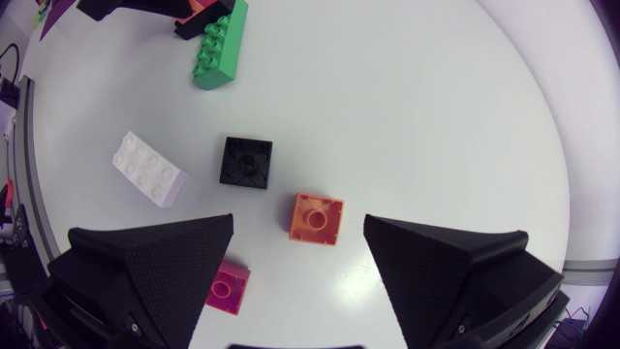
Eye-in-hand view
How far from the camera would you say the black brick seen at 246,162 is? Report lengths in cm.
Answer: Around 14.3 cm.
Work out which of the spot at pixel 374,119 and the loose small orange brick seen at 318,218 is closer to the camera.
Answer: The loose small orange brick seen at 318,218 is nearer.
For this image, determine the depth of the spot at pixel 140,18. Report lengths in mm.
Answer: I'd say 178 mm.
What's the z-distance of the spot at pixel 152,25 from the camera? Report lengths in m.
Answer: Approximately 0.178 m.
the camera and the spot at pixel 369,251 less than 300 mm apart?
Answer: Yep.
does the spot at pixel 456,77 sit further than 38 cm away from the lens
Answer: Nope.
